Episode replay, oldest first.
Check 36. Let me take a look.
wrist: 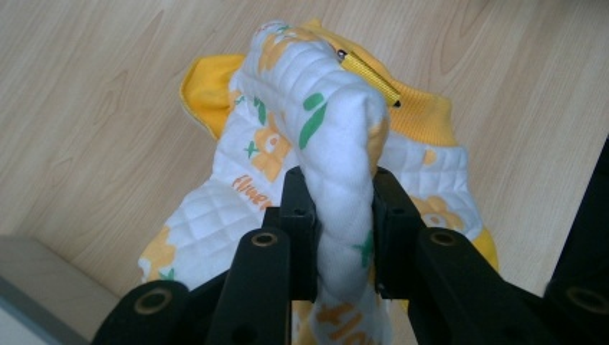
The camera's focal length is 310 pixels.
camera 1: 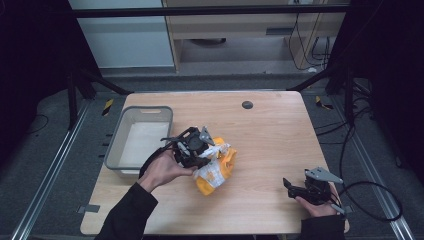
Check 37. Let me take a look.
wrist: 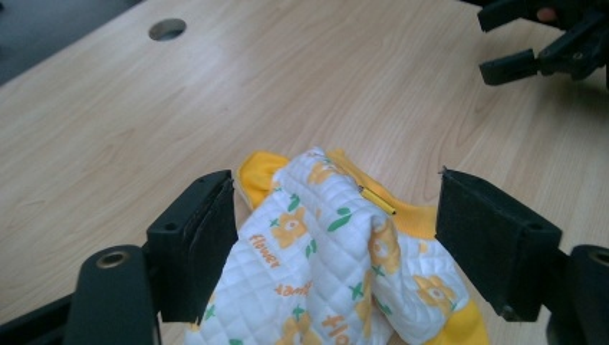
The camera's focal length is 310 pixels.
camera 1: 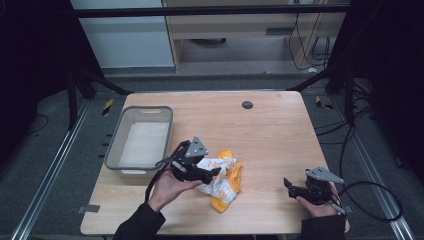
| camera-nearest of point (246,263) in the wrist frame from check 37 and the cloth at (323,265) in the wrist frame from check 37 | the cloth at (323,265) in the wrist frame from check 37 |
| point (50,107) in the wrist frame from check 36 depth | 12.1 in |
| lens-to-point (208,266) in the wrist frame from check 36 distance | 3.7 in |
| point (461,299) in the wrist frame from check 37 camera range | 7.4 in |
